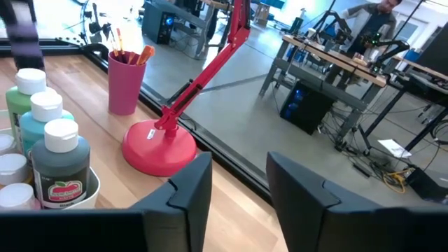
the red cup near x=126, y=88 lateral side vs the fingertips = left
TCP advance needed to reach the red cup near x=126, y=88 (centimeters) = 39
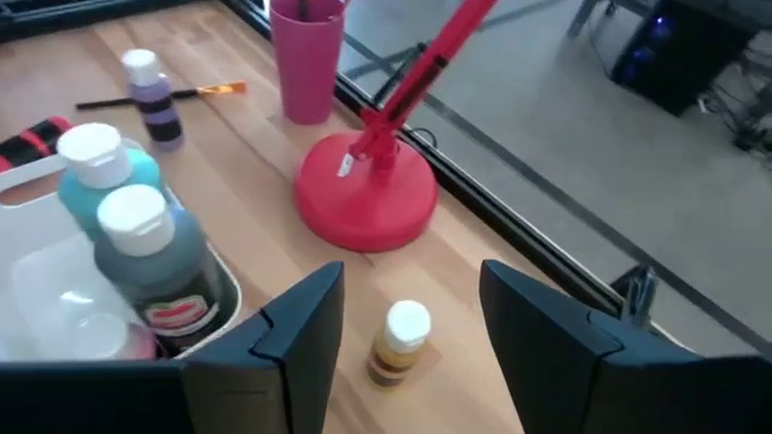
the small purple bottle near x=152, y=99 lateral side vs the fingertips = left
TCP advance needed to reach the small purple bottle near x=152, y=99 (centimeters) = 29
